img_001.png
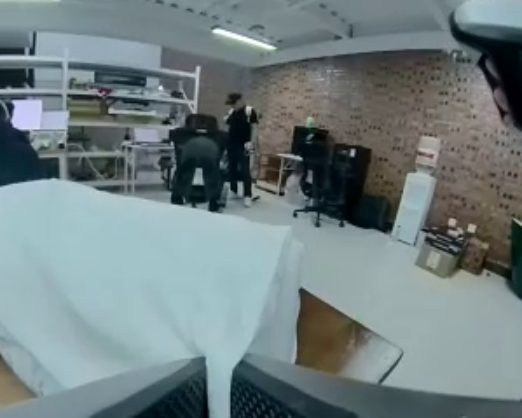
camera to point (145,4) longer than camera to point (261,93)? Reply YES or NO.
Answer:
NO
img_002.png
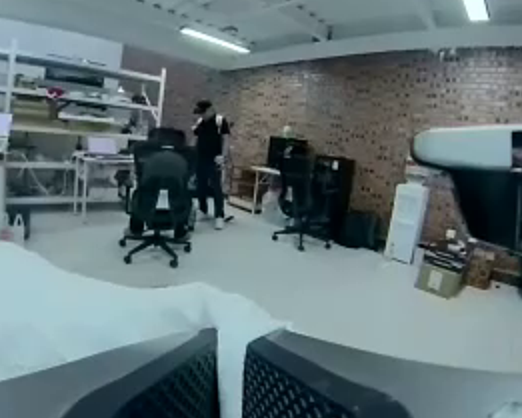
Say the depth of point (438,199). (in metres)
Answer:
3.30 m
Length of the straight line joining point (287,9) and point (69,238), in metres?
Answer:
3.54 m
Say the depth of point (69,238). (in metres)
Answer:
2.48 m
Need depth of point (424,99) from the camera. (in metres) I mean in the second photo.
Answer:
3.25 m
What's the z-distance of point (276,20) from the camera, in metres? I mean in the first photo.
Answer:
3.68 m
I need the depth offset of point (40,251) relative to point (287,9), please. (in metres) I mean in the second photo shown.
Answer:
-1.08 m
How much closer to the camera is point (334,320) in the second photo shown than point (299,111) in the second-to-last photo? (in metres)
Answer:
2.54 m
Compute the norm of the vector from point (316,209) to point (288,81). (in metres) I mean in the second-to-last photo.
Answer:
2.61 m
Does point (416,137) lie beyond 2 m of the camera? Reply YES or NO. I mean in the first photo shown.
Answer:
YES
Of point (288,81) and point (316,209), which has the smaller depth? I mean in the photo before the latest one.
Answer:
point (316,209)
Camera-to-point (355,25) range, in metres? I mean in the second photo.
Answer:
3.67 m
